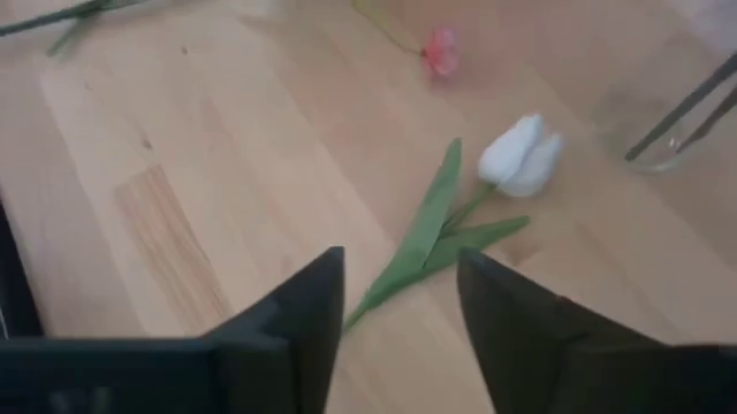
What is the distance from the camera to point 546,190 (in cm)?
21.4

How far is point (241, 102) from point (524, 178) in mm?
178

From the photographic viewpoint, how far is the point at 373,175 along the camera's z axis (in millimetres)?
222

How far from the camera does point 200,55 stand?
0.256 m

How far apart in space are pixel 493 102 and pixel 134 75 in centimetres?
24.0

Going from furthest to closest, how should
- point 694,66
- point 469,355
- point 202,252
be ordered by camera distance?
point 694,66, point 202,252, point 469,355

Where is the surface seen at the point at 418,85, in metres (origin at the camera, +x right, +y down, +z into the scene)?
(0.030, -0.077, 0.239)

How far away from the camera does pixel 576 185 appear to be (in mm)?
214

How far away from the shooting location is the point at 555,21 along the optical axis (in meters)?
0.250

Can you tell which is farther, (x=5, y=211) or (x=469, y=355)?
(x=5, y=211)

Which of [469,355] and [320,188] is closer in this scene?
[469,355]

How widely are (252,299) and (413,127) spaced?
13.7 centimetres

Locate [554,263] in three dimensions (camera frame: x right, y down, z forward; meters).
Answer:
(0.098, 0.031, 0.200)

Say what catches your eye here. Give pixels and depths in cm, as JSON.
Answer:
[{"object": "white tulip", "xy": [521, 152], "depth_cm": 18.6}]

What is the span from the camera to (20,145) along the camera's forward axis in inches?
9.48

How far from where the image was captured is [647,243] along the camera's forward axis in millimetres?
202

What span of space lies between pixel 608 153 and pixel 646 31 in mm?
97

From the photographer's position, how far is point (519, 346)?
73mm
